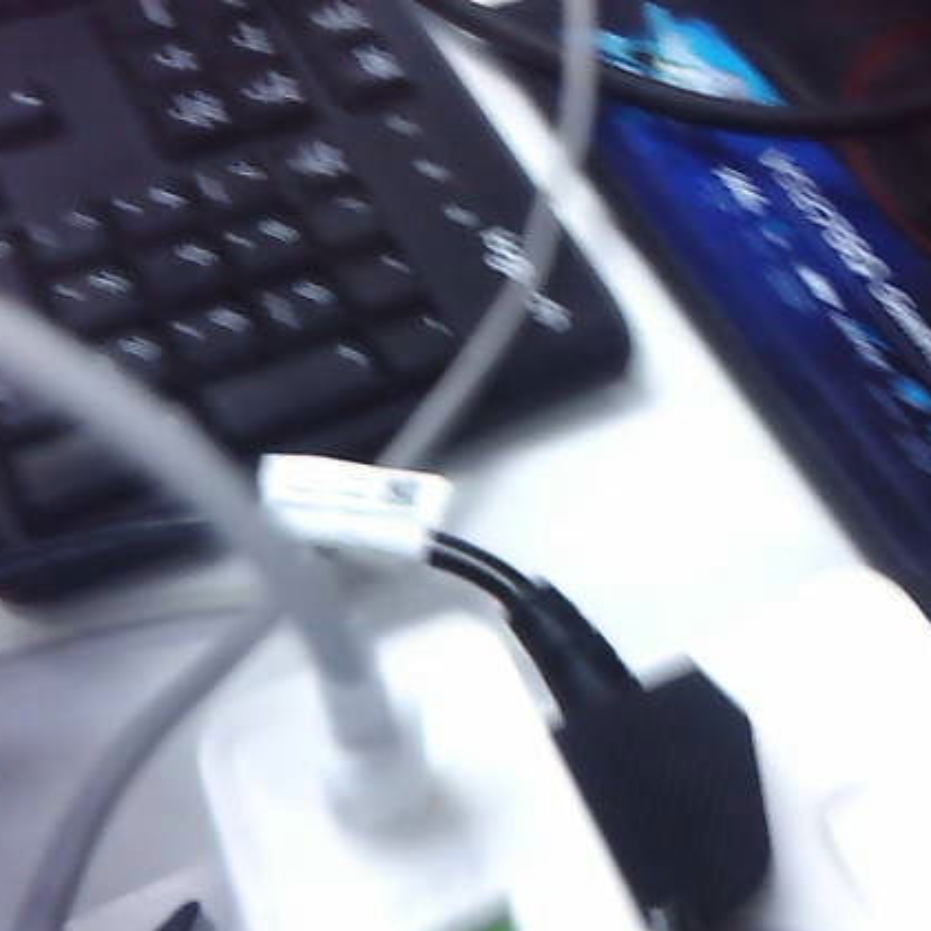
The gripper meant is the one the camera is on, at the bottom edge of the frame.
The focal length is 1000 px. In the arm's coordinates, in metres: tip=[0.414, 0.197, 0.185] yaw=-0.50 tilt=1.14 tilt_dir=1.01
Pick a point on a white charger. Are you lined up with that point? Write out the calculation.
White charger: pixel (458, 927)
Where the gripper would land if it went straight down: (434, 918)
Gap right in the picture ≈ 0.002 m
Gap up in the picture ≈ -0.002 m
Picture right, in the arm's axes = (cos(yaw), sin(yaw)) = (cos(-0.50), sin(-0.50)) = (0.878, -0.479)
Picture up, in the arm's axes = (-sin(yaw), cos(yaw)) = (0.479, 0.878)
Move = gap right × picture right + gap up × picture up = 0.002 × (0.878, -0.479) + (-0.002) × (0.479, 0.878) = (0.001, -0.003) m
Goal = tip + move = (0.414, 0.197) + (0.001, -0.003) = (0.415, 0.194) m
Length of the move = √(0.001² + (-0.003)²) = 0.003 m
Lined up (within 0.02 m)? 0.003 < 0.02, so yes
